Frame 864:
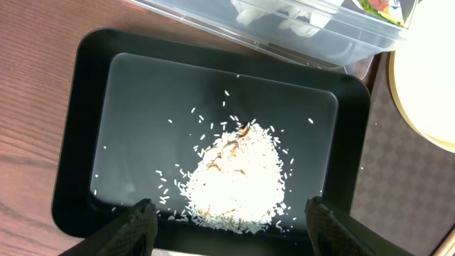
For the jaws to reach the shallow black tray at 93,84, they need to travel thirteen centimetres to the left, one centimetre up and fifteen centimetres forward.
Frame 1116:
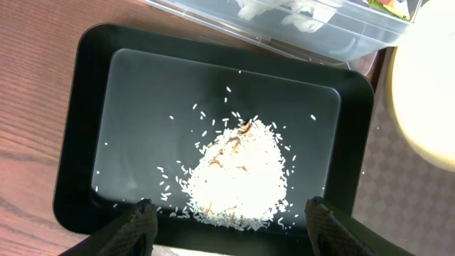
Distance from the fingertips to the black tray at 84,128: nineteen centimetres.
